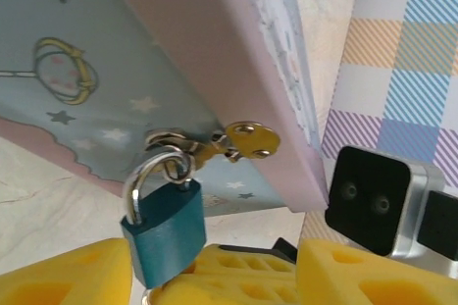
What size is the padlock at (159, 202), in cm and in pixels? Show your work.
Actual size ≈ 3.6 cm
Edge pixels: (148, 158), (178, 274)
Apparent size = sqrt((178 - 148)^2 + (274 - 158)^2) = 120 px
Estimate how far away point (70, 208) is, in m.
0.197
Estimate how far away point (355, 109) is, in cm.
68.5
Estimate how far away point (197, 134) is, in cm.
11.1
